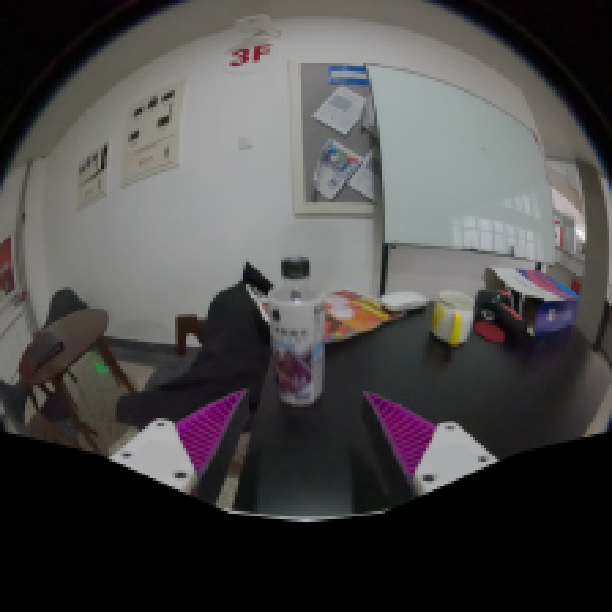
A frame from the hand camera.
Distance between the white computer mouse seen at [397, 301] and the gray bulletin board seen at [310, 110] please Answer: 114.1 centimeters
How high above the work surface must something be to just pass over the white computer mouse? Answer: 3.2 centimeters
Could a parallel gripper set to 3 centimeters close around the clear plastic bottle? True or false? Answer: false
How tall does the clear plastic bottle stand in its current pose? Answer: 18.4 centimeters
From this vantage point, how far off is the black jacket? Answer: 57.5 centimeters
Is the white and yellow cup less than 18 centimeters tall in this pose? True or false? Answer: true
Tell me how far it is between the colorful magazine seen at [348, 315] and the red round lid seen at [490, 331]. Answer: 35.6 centimeters
